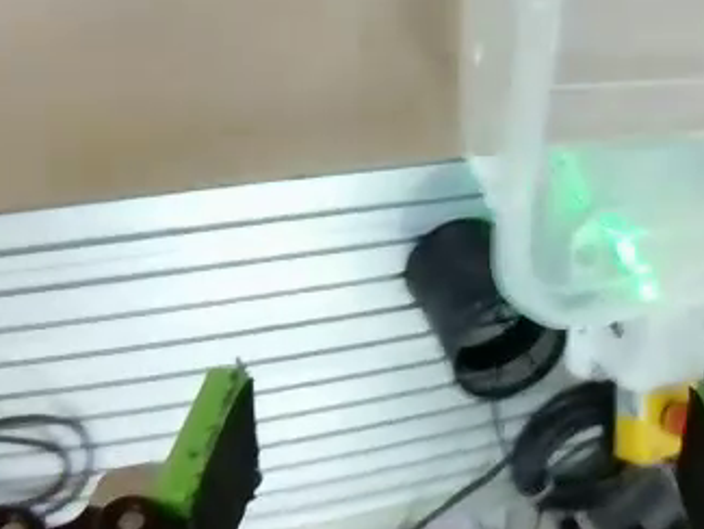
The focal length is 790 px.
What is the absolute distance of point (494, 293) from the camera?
0.51 metres

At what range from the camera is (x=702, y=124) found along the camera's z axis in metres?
0.37

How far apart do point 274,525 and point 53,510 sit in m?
0.20

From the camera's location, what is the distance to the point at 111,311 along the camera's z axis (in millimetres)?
516

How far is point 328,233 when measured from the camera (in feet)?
1.72

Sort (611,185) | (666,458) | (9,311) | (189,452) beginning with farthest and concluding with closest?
(666,458)
(9,311)
(611,185)
(189,452)

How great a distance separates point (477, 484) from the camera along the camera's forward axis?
0.73m

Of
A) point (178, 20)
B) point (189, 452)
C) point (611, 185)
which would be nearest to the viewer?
point (189, 452)

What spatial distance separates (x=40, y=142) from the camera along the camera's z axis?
0.29 meters

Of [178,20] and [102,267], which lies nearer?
[178,20]

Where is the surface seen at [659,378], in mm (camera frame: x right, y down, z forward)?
(235, 91, 570)

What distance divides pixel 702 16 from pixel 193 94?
0.23m

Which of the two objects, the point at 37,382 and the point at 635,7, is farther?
the point at 37,382

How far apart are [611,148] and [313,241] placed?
22.7 centimetres

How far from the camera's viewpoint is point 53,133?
0.947ft

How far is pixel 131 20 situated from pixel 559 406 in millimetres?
536

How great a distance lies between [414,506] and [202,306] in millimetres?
320

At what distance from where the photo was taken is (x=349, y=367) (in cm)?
59.9

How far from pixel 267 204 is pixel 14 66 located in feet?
0.81

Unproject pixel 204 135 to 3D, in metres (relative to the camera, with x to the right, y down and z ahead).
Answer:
(-0.059, -0.051, 0.307)

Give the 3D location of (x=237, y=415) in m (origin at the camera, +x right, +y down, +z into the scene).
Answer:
(-0.020, 0.025, 0.131)

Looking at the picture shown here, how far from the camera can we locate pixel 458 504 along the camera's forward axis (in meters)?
0.74
